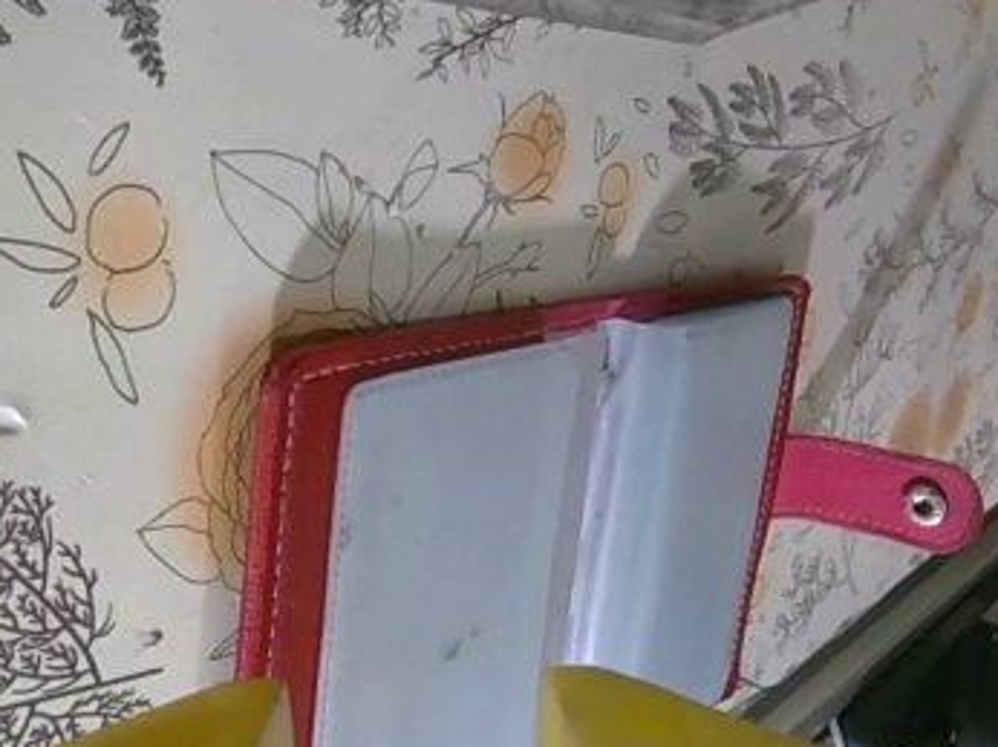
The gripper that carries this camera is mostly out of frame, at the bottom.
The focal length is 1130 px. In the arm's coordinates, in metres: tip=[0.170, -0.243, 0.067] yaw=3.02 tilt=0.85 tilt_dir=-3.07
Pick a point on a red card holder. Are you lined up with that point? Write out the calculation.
Red card holder: at (338, 442)
Where the gripper would land if it went straight down: (66, 526)
Gap right in the picture ~ 0.035 m
Gap up in the picture ~ 0.001 m
Picture right, in the arm's axes = (cos(yaw), sin(yaw)) = (cos(3.02), sin(3.02)) = (-0.993, 0.121)
Picture up, in the arm's axes = (-sin(yaw), cos(yaw)) = (-0.121, -0.993)
Move = gap right * picture right + gap up * picture up = 0.035 * (-0.993, 0.121) + 0.001 * (-0.121, -0.993) = (-0.035, 0.003) m
Goal = tip + move = (0.170, -0.243) + (-0.035, 0.003) = (0.135, -0.240) m
Length of the move = sqrt((-0.035)**2 + 0.003**2) = 0.035 m
Lined up (within 0.02 m)? 0.035 >= 0.02, so no
